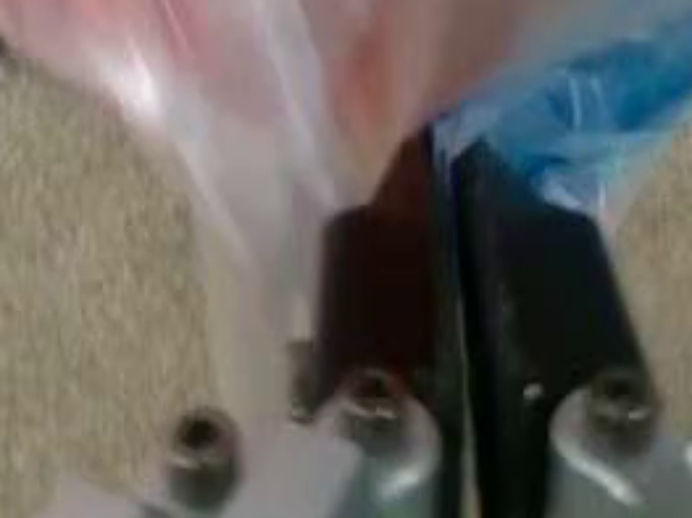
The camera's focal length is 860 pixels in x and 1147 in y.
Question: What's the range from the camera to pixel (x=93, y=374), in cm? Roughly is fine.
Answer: 44 centimetres.

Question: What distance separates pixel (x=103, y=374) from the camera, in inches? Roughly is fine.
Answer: 17 inches.

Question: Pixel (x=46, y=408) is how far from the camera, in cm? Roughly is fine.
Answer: 43 centimetres.

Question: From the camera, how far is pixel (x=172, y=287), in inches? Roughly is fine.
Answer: 18 inches.

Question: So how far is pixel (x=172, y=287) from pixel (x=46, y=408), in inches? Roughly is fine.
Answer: 3 inches.

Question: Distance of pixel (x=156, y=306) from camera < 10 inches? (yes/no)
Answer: No.

